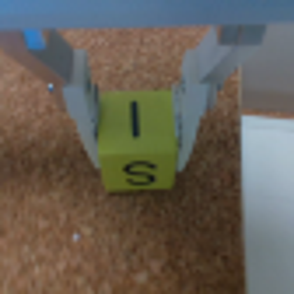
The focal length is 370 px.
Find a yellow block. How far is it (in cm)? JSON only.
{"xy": [138, 148], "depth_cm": 16.3}
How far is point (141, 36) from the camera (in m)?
0.255
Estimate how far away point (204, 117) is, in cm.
21.5
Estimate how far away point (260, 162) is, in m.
0.324
